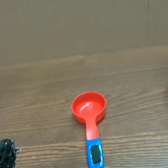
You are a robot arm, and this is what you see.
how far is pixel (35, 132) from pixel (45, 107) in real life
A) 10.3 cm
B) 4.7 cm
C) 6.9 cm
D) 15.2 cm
C) 6.9 cm
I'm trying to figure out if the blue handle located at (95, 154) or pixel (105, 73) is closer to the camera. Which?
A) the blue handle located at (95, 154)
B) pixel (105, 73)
A) the blue handle located at (95, 154)
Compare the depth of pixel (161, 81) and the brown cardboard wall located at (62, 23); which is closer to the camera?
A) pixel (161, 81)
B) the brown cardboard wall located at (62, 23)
A) pixel (161, 81)
